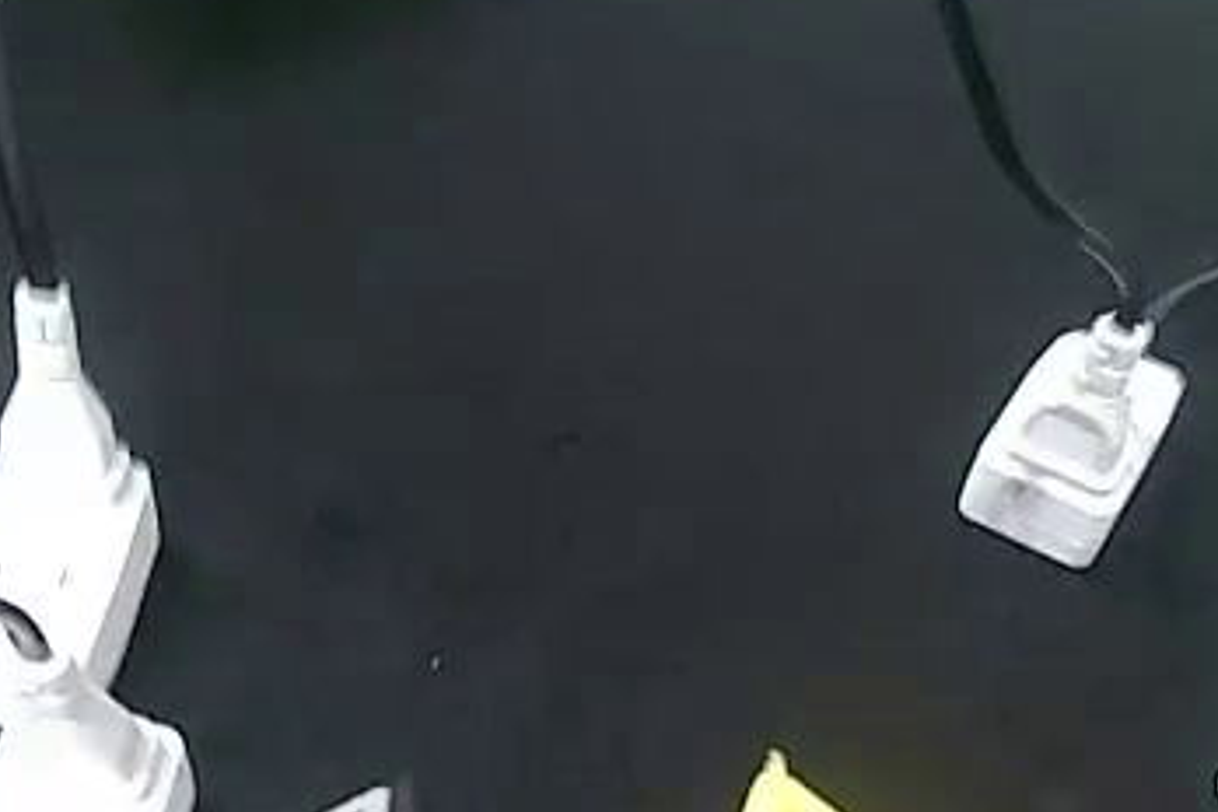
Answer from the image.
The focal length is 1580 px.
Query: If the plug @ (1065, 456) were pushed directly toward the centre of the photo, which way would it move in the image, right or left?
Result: Left
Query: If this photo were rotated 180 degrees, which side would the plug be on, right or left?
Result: Left
